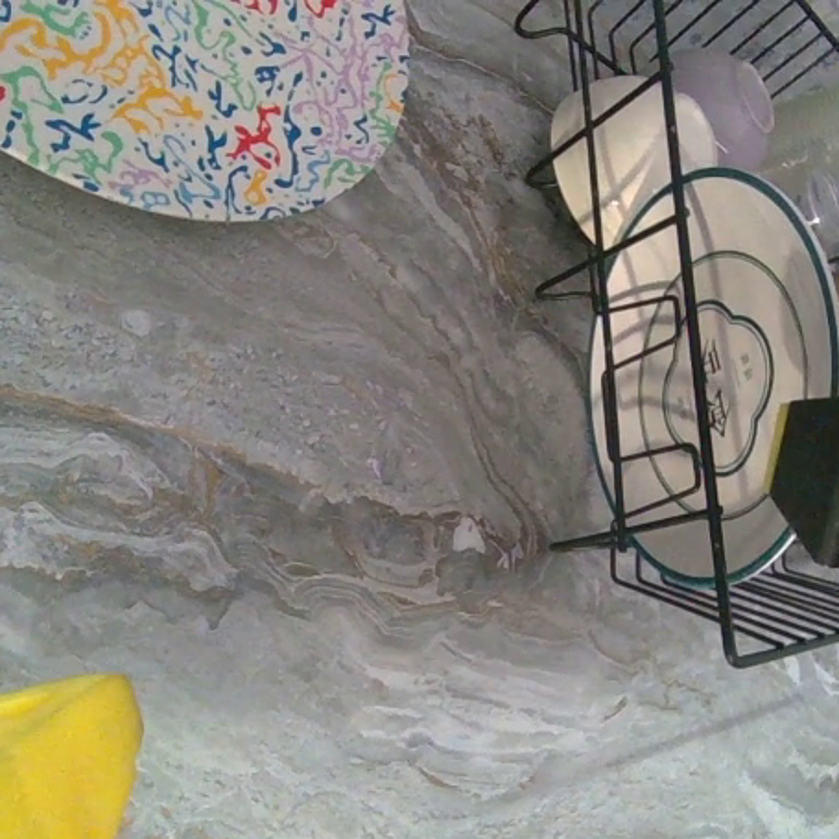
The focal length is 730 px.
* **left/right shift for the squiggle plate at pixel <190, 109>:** Left 12.1 cm
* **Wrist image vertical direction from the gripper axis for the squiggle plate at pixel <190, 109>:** Up
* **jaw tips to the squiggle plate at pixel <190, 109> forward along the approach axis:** 23.9 cm
